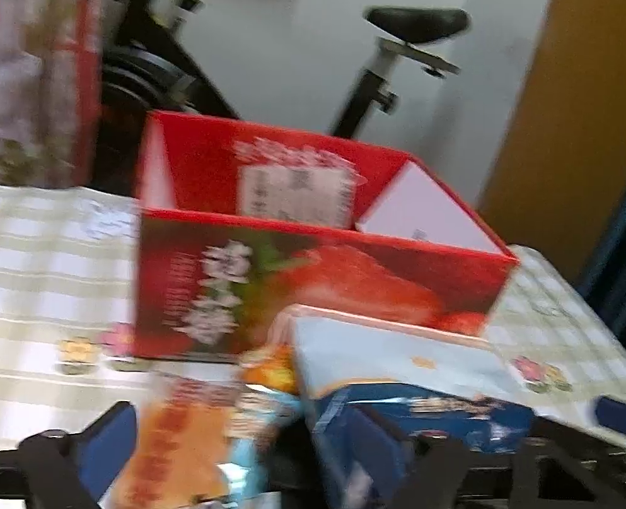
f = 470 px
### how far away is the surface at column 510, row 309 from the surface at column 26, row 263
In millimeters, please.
I get 535 mm.

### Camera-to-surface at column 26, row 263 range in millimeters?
376 mm from the camera.

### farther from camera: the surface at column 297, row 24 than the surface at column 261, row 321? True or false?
True

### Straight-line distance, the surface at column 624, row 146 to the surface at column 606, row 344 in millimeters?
Straight line: 496 mm.

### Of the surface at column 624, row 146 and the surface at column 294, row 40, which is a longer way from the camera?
That's the surface at column 294, row 40.

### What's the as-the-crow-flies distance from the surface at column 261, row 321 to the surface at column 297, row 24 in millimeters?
I'd say 1159 mm.

